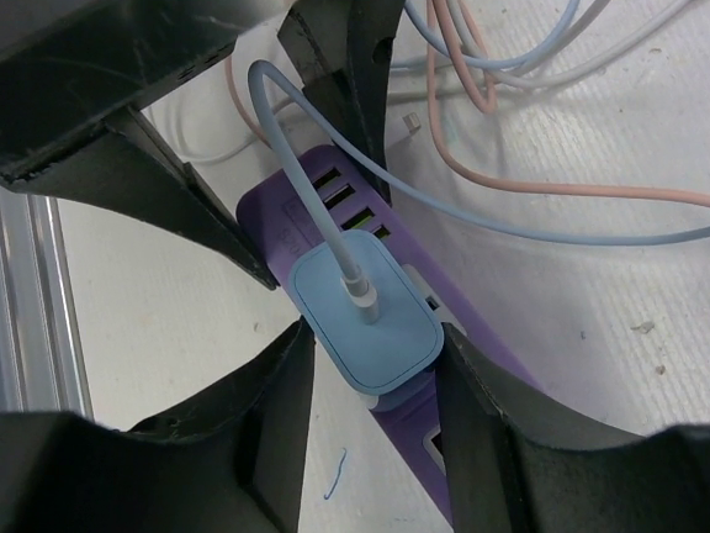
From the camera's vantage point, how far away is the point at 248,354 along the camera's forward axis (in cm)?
22.9

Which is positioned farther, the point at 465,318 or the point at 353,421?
the point at 353,421

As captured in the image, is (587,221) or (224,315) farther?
(224,315)

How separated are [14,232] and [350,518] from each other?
265 mm

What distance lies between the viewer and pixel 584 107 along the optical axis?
0.590ft

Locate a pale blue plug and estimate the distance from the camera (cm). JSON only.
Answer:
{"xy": [367, 311], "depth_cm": 11.7}

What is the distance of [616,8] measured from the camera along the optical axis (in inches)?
7.06

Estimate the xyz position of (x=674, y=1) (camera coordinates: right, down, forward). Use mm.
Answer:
(116, -96, 170)

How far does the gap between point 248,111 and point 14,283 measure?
18.5 cm

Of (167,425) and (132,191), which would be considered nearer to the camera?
(167,425)

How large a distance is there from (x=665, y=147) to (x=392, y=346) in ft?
0.422

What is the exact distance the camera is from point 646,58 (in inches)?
6.81

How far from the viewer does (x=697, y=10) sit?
16.8 centimetres

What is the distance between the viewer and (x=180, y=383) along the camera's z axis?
0.243 metres

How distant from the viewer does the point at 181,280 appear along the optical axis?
250 mm

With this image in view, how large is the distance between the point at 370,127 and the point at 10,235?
0.265m

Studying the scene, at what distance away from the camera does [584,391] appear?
0.552 feet

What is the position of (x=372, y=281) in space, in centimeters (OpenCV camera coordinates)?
(0.5, 0.4, 12.6)
